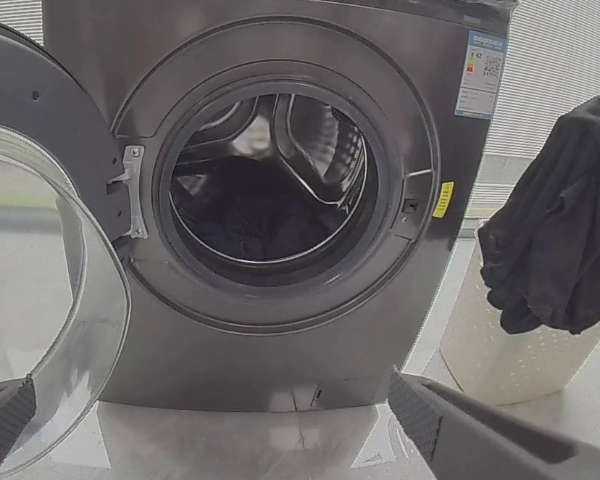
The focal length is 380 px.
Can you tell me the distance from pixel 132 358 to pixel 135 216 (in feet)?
0.901

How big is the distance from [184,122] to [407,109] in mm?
281

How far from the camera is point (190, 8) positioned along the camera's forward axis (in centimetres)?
34.6

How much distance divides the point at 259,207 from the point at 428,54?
390 millimetres

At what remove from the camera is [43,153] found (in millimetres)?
275

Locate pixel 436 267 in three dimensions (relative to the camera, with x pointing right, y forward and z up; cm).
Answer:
(21.9, 61.0, -4.7)

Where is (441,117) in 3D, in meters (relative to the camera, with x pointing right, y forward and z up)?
(0.191, 0.479, 0.155)

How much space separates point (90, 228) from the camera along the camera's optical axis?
0.949ft

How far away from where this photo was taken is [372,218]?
541 mm

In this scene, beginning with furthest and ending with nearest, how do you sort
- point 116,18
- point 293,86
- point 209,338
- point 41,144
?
point 209,338, point 293,86, point 116,18, point 41,144

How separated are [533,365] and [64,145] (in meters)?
0.944

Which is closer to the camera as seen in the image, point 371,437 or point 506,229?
point 506,229

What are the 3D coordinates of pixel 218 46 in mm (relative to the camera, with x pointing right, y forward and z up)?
(-84, 380, 216)

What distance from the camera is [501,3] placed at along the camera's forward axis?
0.406m

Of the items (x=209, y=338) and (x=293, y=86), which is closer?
(x=293, y=86)

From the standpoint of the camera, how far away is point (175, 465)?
59.5 cm

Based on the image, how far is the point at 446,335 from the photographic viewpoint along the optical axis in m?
0.942

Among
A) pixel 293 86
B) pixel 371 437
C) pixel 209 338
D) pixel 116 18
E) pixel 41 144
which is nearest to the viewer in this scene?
pixel 41 144

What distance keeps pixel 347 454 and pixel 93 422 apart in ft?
1.582

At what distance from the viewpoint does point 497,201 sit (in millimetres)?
1631

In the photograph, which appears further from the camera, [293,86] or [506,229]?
[506,229]

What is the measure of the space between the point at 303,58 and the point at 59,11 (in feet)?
0.946

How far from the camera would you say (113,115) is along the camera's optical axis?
15.35 inches
